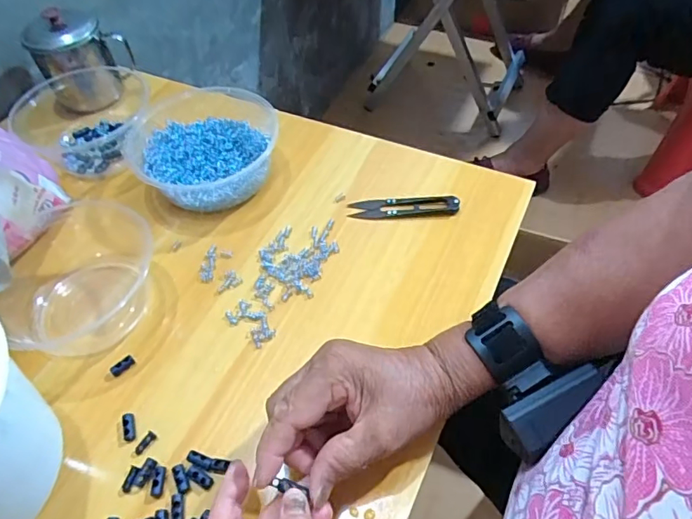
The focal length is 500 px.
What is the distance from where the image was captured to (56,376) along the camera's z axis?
1.279 ft

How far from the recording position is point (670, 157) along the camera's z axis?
106.0 centimetres

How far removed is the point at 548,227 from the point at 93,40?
0.894m

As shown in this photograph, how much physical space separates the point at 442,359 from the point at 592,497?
118 mm

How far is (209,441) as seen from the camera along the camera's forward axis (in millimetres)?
356

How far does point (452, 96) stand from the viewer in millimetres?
1432

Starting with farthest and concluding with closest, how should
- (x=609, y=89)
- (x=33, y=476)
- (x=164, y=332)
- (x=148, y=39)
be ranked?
(x=609, y=89), (x=148, y=39), (x=164, y=332), (x=33, y=476)

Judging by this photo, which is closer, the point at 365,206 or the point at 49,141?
the point at 365,206

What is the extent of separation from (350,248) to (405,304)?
0.076 meters

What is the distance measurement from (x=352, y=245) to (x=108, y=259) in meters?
0.221

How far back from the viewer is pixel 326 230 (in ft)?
1.531

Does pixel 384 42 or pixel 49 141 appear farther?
pixel 384 42

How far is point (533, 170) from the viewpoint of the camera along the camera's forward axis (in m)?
1.102

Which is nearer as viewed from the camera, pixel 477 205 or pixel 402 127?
pixel 477 205

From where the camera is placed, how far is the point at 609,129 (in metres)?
1.221

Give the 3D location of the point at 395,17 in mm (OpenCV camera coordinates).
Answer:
(164, -799, 1656)

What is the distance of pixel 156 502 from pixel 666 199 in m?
0.379

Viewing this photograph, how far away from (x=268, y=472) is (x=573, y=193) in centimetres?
108.1

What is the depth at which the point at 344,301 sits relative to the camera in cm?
42.2

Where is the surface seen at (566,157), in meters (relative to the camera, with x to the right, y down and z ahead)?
(0.524, -0.243, 1.192)

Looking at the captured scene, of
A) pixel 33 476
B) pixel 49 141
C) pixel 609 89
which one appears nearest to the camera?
pixel 33 476

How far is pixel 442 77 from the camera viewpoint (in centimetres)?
145.4

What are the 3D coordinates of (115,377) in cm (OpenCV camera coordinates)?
(-17.9, 9.1, 39.0)
